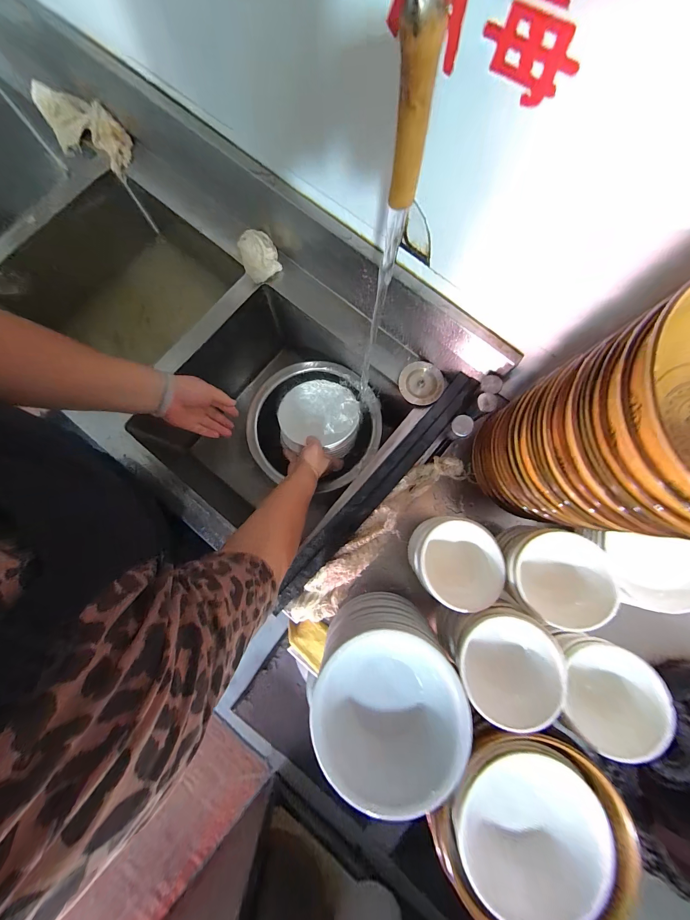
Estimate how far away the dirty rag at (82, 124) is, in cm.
66.6
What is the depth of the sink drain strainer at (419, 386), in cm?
56.8
